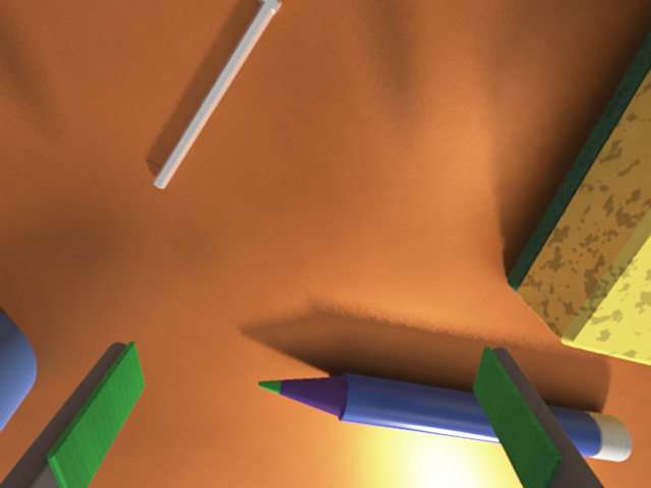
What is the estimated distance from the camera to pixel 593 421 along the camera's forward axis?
139mm

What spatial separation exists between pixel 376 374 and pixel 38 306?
0.124 metres

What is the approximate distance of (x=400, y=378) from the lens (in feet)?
0.461

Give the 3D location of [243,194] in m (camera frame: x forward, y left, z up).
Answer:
(0.108, 0.025, 0.015)

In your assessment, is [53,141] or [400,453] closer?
[53,141]

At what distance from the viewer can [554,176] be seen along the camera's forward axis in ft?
0.352

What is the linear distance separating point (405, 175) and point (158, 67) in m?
0.073

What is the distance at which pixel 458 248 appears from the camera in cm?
11.7

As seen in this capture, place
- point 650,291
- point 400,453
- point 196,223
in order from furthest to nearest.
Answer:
point 400,453, point 196,223, point 650,291

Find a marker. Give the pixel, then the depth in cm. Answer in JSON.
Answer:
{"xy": [440, 412], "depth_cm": 12.8}

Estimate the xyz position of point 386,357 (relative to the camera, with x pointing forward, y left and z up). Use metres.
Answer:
(0.136, -0.023, -0.043)

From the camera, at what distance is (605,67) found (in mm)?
95

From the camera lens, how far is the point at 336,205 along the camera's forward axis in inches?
4.32

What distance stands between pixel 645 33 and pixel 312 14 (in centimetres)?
8.6

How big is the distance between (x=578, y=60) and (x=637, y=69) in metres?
0.014

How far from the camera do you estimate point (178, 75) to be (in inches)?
3.69

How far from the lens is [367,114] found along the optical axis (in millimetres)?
99

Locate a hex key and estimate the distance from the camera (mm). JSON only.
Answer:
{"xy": [218, 88], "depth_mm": 92}

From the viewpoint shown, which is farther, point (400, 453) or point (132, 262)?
point (400, 453)
